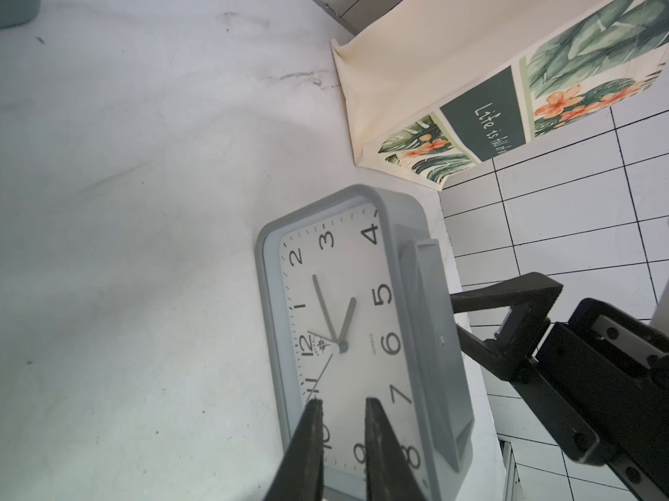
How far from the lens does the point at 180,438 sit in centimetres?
12.6

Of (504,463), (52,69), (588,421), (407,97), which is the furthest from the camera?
(504,463)

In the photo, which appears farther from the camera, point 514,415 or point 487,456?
point 514,415

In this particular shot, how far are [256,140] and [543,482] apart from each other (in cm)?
75.6

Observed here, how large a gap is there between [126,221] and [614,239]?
0.62 metres

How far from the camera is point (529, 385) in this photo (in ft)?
0.55

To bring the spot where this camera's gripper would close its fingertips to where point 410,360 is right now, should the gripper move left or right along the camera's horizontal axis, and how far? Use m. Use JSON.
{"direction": "right", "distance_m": 0.029}

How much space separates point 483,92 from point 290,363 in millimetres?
269

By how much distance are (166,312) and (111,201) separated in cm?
5.1

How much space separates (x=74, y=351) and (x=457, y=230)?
59.1cm

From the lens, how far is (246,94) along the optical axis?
0.19 metres

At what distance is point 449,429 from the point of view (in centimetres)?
10.8

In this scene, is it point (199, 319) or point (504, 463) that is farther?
point (504, 463)

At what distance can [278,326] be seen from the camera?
6.53 inches

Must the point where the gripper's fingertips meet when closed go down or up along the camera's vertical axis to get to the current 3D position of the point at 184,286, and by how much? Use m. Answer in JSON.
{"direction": "up", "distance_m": 0.034}

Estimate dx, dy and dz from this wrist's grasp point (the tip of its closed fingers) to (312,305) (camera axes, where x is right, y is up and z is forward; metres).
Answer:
(-0.012, 0.023, 0.053)

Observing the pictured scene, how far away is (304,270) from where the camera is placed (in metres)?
0.15

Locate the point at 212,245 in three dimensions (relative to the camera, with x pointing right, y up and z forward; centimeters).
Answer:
(-6.6, 0.3, 15.5)

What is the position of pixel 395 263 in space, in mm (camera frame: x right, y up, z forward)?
(25, -5, 114)

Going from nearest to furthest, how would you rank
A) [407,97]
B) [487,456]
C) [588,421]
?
[588,421]
[407,97]
[487,456]

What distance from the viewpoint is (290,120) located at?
22.5 centimetres

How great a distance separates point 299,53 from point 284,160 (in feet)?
0.36

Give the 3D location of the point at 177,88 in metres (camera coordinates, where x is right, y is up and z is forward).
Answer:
(-0.085, 0.083, 0.154)

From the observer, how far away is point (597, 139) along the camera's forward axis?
0.44 metres

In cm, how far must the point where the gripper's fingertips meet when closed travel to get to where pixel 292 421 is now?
8.5

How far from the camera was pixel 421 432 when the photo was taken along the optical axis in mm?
109
